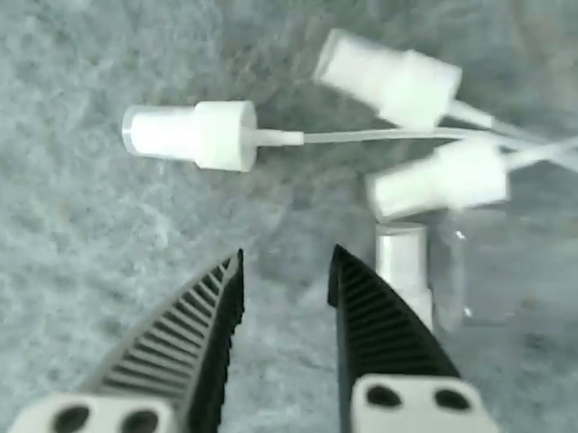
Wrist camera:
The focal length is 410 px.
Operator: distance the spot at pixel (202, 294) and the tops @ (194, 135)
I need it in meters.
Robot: Straight line: 0.049 m.
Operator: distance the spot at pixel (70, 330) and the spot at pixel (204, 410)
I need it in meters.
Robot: Straight line: 0.111 m.
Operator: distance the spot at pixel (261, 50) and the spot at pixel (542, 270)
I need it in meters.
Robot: Straight line: 0.126 m.
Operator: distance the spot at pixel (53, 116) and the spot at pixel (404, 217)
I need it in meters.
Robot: Straight line: 0.128 m.
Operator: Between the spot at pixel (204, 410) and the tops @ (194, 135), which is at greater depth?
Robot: The tops @ (194, 135), it's more distant.
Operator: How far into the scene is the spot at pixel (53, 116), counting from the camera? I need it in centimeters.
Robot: Close to 14.4 cm.
